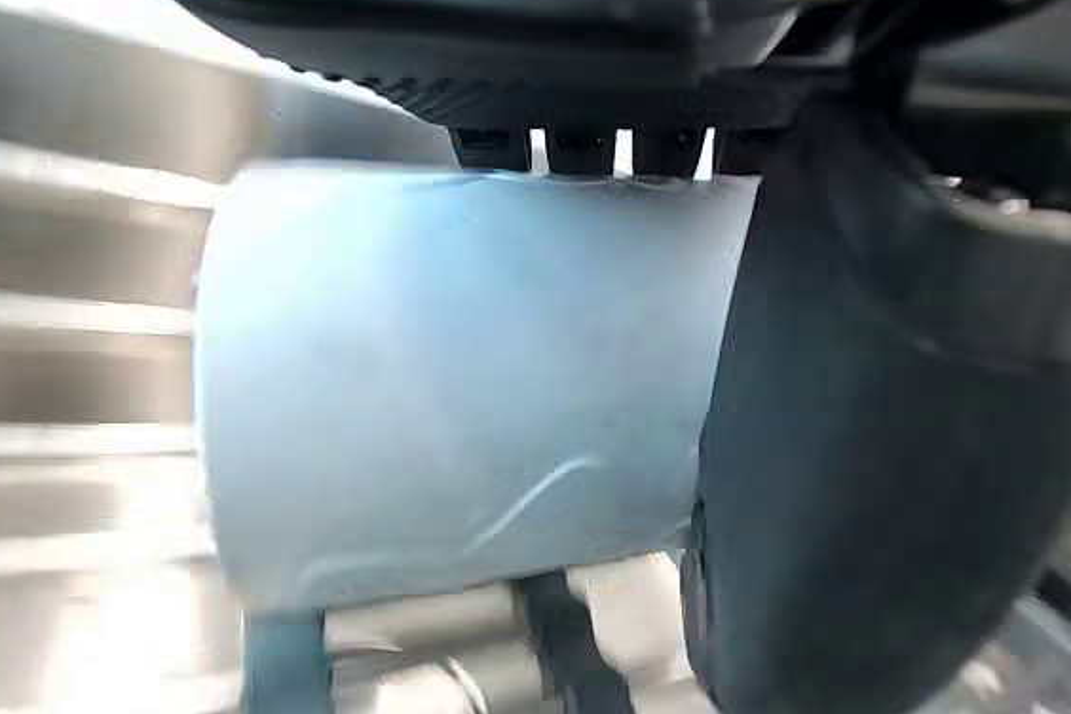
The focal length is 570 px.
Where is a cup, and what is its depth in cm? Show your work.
Pixel: (454, 375)
Opposite edges: (463, 584), (477, 174)
Size in the image = √((477 − 463)² + (584 − 174)²) = 410 px
Physical size ≈ 5.6 cm
Depth = focal length × physical size ÷ size in the image = 570 × 5.6 ÷ 410 = 7.8 cm
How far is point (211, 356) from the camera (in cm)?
6.8
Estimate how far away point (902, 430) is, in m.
0.050
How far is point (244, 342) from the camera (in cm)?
6.9
